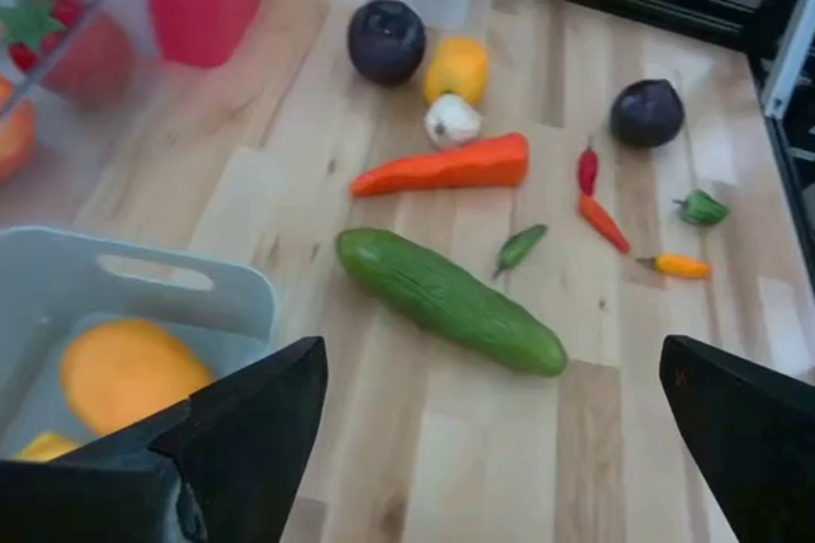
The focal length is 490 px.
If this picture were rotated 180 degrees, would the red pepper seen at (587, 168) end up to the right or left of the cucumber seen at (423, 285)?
left
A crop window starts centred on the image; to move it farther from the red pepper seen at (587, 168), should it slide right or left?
left
